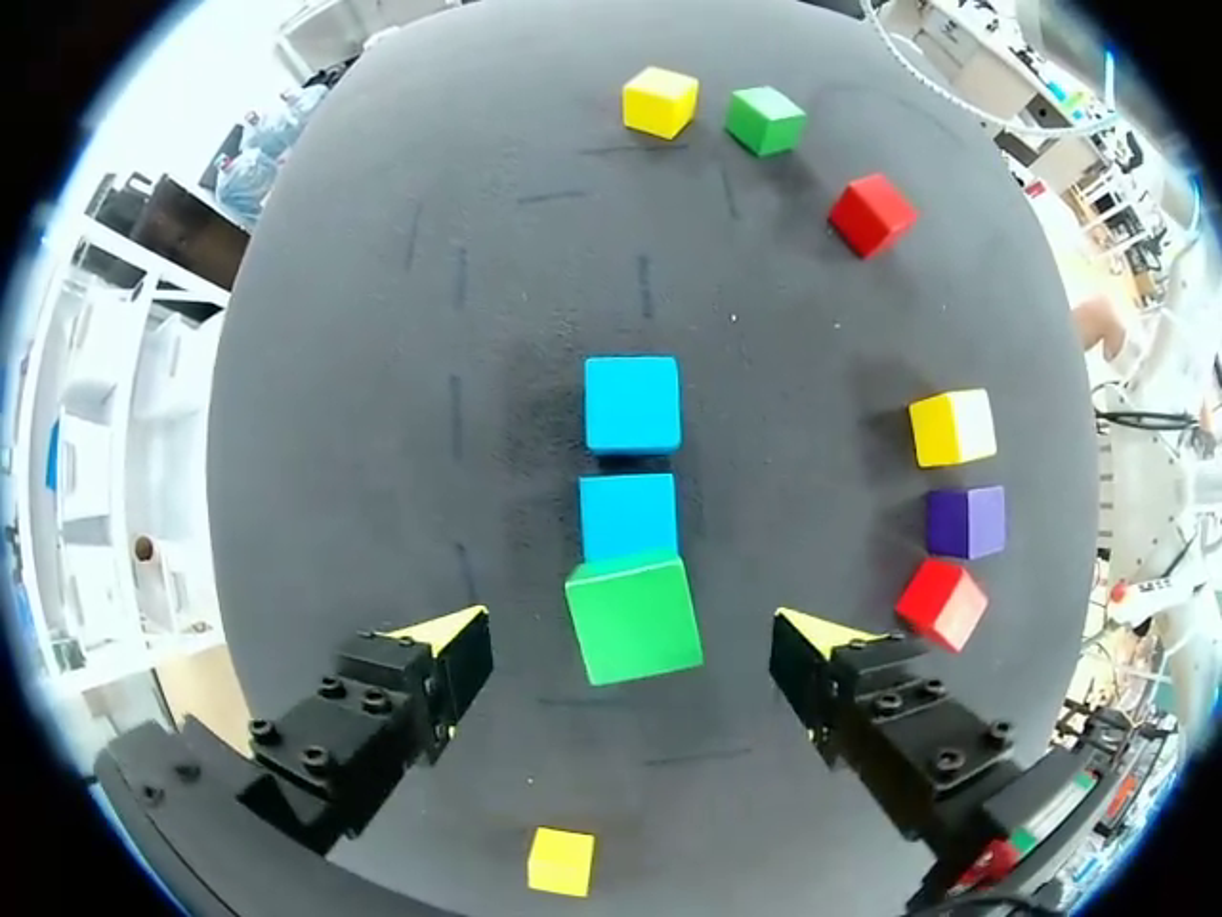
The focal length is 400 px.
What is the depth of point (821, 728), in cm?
6.8
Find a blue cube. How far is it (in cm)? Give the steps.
Position in the image: (631, 390)
Endpoints: (632, 358), (632, 453)
Span in the image = 453 - 358 = 95 px
Actual span ≈ 3.1 cm
Depth = focal length · actual span / span in the image = 400 · 3.1 / 95 = 13.1 cm
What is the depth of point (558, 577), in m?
0.154
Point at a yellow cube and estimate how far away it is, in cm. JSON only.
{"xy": [951, 421], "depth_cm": 12.8}
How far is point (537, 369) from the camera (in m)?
0.159
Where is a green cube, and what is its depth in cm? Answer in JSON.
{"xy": [631, 602], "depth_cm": 9.6}
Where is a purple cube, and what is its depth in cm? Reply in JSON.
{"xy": [965, 520], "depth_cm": 12.7}
